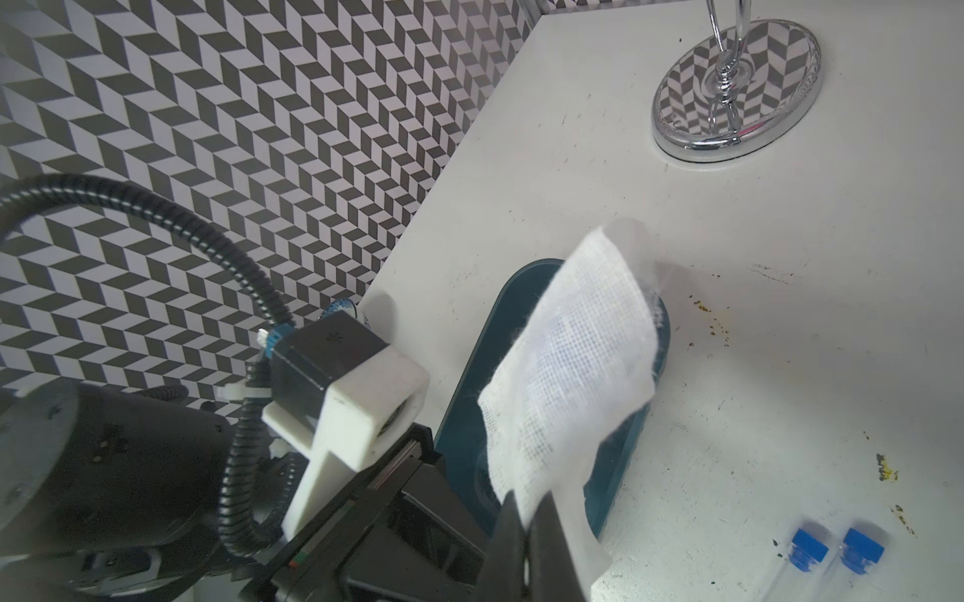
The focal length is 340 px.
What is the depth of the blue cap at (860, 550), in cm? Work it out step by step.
True size ≈ 2.1 cm
Edges: (849, 568), (869, 537)
Apparent size = sqrt((869 - 849)^2 + (568 - 537)^2) = 37 px
Depth = focal length * true size / apparent size = 340 * 2.1 / 37 = 19.3 cm
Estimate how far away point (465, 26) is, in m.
0.557
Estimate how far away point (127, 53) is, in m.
0.352
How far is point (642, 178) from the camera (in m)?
0.374
